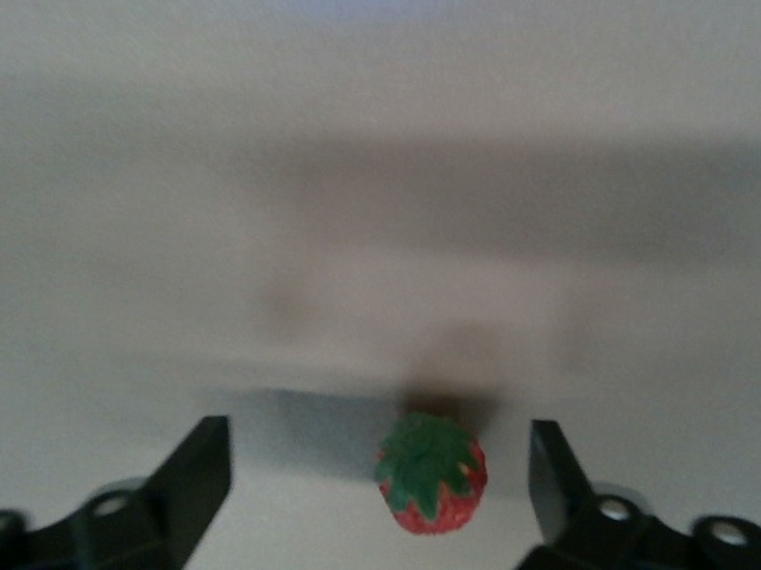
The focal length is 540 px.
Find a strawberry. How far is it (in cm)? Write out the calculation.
Position in the image: (432, 461)
Edge pixels: (409, 530), (450, 420)
Span in pixels = sqrt((450 - 409)**2 + (530 - 420)**2) = 117 px
Physical span ~ 3.0 cm
Depth = focal length * physical span / span in pixels = 540 * 3.0 / 117 = 13.8 cm
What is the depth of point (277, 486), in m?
0.174
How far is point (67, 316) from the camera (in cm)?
15.7
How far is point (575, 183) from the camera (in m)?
0.136
